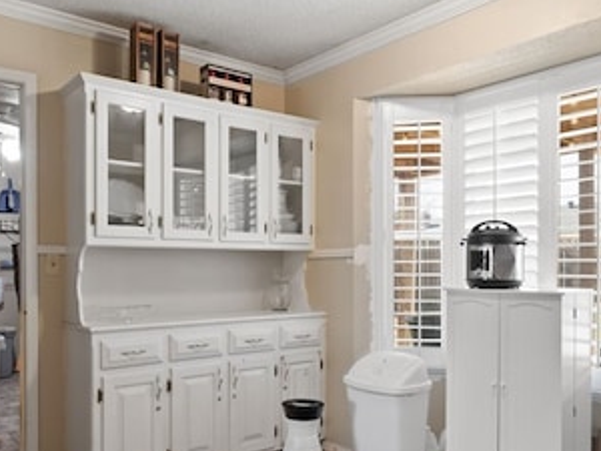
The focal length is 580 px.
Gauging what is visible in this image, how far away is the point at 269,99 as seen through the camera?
4.37 meters

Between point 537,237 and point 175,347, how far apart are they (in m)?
2.11

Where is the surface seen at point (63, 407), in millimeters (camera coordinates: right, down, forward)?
(-1379, 1064, 3275)

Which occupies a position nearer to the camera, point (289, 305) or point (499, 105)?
point (499, 105)

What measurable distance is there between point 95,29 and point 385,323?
252 cm

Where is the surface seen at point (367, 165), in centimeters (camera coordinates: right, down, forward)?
(44, -38, 383)

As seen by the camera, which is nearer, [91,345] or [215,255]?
[91,345]

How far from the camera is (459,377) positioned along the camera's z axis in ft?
9.90

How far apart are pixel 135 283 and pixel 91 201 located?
72 centimetres

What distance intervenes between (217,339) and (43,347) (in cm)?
99

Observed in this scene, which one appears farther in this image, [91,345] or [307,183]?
[307,183]

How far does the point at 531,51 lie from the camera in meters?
3.01

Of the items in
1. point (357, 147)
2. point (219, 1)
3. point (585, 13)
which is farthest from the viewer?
point (357, 147)

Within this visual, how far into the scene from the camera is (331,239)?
396 centimetres

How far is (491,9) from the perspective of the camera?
3076mm

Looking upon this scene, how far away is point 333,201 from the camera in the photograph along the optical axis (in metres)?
3.96

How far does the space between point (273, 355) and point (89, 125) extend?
175 cm

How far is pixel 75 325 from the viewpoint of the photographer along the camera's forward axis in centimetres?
317

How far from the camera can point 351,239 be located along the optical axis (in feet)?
12.4

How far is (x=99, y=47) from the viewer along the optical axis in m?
3.56

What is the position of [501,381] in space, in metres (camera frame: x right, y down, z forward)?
(1.00, 0.78, 2.84)

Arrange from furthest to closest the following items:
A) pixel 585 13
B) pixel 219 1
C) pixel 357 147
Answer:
1. pixel 357 147
2. pixel 219 1
3. pixel 585 13

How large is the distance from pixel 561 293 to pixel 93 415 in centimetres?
239
